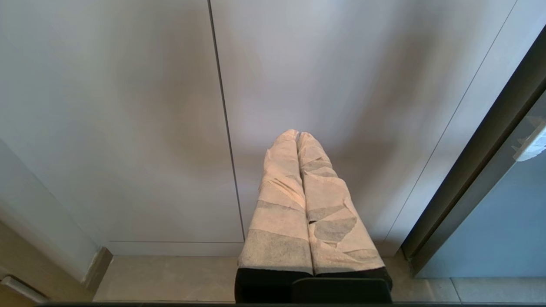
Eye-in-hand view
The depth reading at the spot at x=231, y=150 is 0.611 metres.
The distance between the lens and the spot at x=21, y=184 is 0.600 metres.
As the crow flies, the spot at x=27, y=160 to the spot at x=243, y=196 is 0.483 metres.
